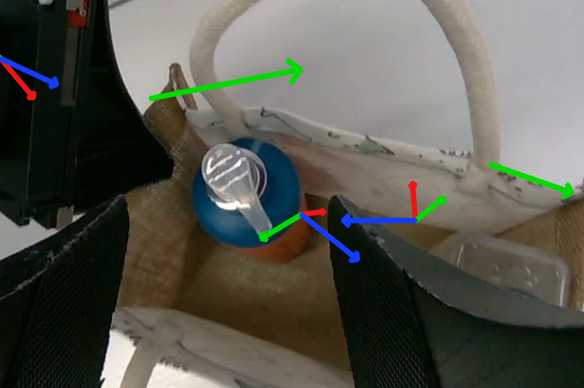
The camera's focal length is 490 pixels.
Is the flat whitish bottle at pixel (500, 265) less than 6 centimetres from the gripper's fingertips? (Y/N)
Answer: N
